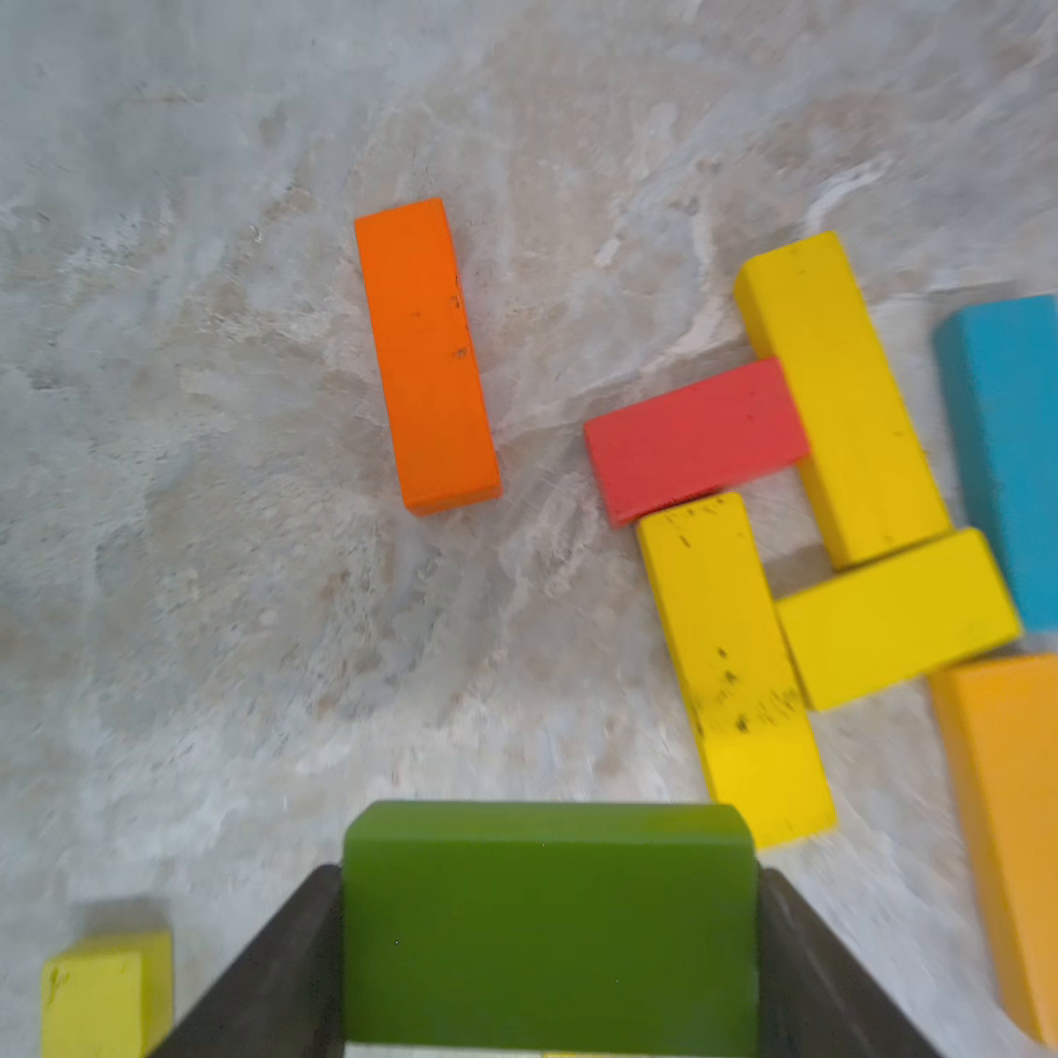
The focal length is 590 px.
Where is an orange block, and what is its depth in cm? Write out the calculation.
Pixel: (429, 354)
Opposite edges: (395, 208), (455, 507)
Span in the image = √((455 − 395)² + (507 − 208)²) = 305 px
Actual span ≈ 8.9 cm
Distance = focal length × actual span / span in the image = 590 × 8.9 / 305 = 17.2 cm
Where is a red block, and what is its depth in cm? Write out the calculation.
Pixel: (694, 438)
Opposite edges: (596, 477), (795, 406)
Span in the image = √((795 − 596)² + (477 − 406)²) = 211 px
Actual span ≈ 5.8 cm
Distance = focal length × actual span / span in the image = 590 × 5.8 / 211 = 16.2 cm
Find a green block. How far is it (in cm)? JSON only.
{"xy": [548, 923], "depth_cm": 8.0}
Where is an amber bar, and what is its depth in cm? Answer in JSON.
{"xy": [1042, 844], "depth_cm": 15.0}
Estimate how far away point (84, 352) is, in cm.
18.8
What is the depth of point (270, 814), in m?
0.170
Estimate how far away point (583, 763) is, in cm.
16.7
